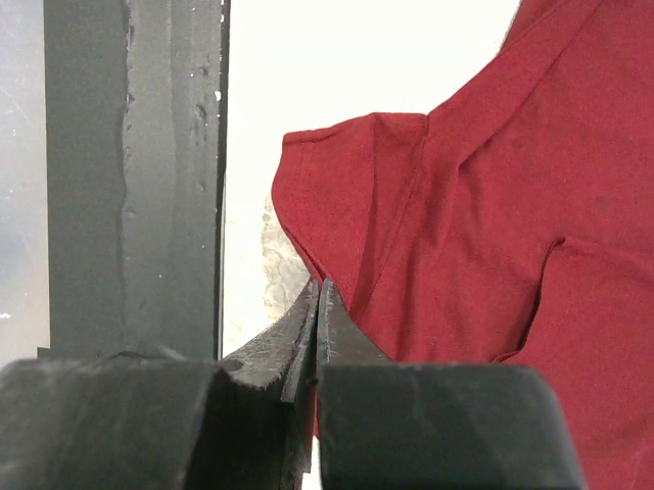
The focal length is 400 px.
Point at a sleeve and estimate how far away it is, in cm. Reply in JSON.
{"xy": [343, 179], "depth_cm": 26.8}
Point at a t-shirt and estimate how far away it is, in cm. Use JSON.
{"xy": [480, 229], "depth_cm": 28.7}
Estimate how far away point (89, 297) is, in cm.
27.9
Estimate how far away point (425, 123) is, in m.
0.281
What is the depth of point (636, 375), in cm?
29.6
